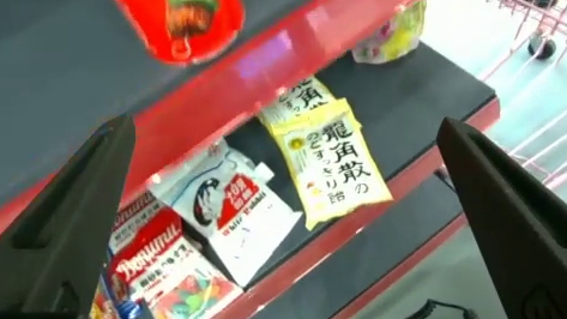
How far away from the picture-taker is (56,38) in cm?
27.0

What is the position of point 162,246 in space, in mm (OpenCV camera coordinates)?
(-178, 128, 574)

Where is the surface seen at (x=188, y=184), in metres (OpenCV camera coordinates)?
(-0.148, 0.039, 0.611)

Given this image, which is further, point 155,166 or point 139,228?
point 139,228

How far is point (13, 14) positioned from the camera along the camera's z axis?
298mm

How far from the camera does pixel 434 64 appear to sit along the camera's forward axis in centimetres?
70.8

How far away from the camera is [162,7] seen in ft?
0.632

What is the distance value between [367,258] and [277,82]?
0.802m

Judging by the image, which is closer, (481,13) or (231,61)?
(231,61)

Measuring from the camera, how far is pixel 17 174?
21.2cm

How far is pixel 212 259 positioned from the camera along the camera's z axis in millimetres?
608

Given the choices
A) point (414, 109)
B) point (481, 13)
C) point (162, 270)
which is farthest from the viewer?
point (481, 13)

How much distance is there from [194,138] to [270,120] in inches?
17.78

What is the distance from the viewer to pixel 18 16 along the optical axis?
297 millimetres

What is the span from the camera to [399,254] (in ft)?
3.149

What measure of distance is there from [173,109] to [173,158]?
0.031 metres

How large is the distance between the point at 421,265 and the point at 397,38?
0.626 metres

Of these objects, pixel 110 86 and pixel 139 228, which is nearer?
pixel 110 86

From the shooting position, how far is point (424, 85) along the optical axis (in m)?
0.689

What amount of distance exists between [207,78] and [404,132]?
489 mm

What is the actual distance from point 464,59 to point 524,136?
0.315 meters

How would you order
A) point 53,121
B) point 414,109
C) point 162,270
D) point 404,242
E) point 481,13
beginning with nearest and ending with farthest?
point 53,121, point 162,270, point 414,109, point 404,242, point 481,13

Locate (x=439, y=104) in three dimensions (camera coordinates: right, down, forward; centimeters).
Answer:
(25.7, -9.0, 66.6)
